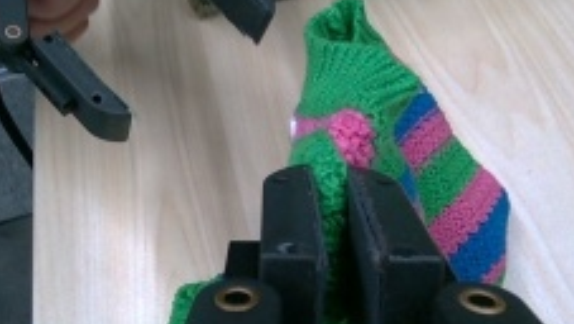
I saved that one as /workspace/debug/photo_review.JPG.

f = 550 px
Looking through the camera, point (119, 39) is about 34.5 cm away.
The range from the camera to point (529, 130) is 27.1 cm.
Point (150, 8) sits 35.8 cm from the camera.
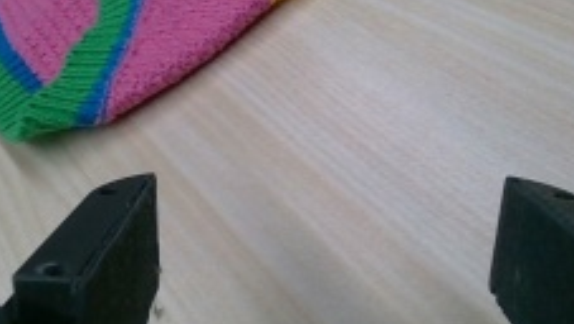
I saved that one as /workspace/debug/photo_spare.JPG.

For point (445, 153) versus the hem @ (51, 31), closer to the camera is point (445, 153).
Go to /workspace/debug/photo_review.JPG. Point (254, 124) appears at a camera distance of 29.4 cm.
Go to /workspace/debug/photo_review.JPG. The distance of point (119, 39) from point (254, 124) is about 11.7 cm.
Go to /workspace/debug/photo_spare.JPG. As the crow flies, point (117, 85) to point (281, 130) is 5.8 cm.
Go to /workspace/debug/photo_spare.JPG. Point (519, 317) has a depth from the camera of 8.9 cm.
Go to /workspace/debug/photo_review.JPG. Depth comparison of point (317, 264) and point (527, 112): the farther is point (527, 112).
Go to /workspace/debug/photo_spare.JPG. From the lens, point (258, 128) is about 16.6 cm away.
